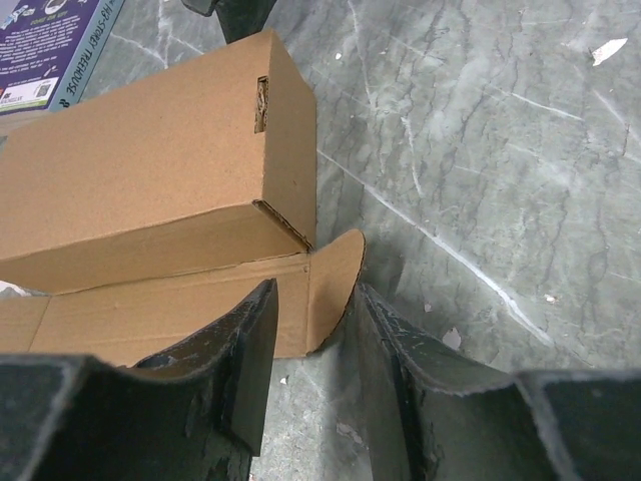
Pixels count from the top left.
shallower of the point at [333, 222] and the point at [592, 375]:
the point at [592, 375]
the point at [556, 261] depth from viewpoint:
14.5 centimetres
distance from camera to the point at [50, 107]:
30.4 centimetres
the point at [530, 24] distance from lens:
18.8 centimetres
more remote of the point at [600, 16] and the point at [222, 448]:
the point at [600, 16]
